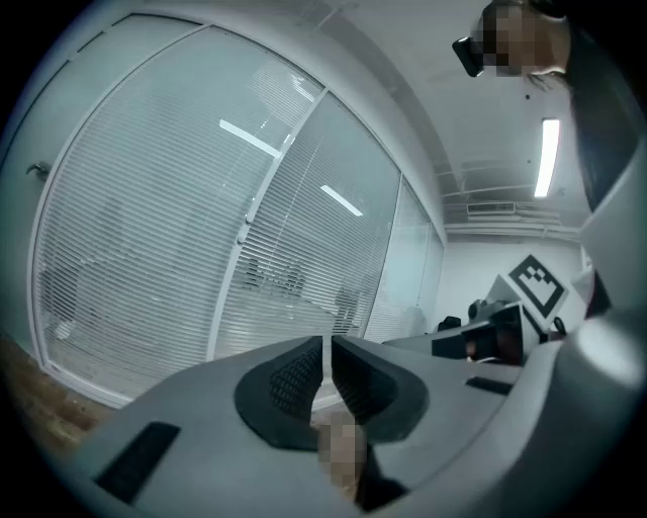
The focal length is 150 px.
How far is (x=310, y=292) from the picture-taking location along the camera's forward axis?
3.193ft

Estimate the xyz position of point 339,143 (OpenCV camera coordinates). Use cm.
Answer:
(11.9, -93.2, 104.9)

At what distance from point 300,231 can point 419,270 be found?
2.084m

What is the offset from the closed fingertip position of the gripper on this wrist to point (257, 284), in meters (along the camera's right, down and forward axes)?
(-0.363, 0.082, 0.655)

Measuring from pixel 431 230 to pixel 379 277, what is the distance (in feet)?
6.567

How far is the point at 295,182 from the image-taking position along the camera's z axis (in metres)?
0.859

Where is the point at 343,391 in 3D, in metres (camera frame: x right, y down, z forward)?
(0.013, 0.089, 0.084)

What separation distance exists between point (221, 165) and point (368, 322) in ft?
5.322

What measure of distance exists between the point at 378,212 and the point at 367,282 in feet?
2.217

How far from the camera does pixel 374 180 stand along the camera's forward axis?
134.4cm

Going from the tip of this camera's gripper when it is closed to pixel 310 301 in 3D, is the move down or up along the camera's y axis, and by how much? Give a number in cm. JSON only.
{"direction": "down", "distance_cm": 22.8}

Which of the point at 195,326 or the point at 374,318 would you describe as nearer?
the point at 195,326

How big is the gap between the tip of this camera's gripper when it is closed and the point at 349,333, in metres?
1.286

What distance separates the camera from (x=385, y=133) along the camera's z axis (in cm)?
147.9

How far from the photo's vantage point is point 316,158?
3.072 ft

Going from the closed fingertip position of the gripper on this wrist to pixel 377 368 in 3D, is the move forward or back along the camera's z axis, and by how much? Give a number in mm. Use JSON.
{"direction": "back", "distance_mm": 52}

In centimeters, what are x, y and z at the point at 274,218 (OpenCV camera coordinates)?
(-27.3, -22.7, 80.0)

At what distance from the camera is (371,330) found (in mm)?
1423

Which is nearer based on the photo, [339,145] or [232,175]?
[232,175]

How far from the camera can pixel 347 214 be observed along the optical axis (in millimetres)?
1137

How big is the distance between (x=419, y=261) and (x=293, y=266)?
2.068m

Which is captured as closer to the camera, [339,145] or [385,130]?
[339,145]

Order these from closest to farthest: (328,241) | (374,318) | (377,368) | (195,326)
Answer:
1. (377,368)
2. (195,326)
3. (328,241)
4. (374,318)

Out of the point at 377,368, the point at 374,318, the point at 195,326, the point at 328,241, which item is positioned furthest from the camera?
the point at 374,318

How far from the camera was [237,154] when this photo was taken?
0.636 meters

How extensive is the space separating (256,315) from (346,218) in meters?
0.898

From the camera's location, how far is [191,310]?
0.570m
